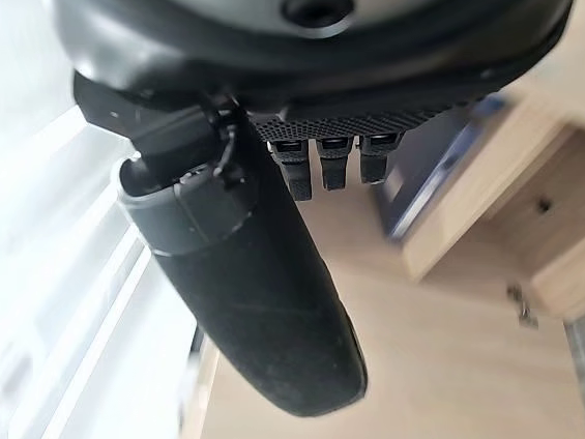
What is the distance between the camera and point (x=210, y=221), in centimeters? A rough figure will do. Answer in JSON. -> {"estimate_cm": 6}
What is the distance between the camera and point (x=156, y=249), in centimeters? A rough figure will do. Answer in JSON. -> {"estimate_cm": 6}
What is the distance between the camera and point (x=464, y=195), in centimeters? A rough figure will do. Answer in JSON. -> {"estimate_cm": 51}
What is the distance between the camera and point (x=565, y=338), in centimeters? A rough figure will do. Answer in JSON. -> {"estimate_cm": 68}
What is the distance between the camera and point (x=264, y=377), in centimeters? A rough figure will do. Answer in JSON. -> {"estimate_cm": 8}
